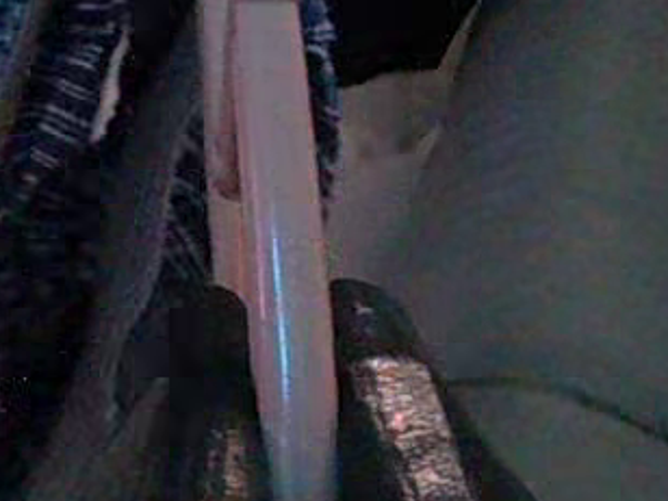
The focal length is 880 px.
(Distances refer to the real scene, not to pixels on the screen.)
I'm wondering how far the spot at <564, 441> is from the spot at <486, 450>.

422 mm

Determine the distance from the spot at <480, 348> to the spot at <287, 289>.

453 mm

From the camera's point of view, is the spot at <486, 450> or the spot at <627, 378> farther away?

The spot at <627, 378>

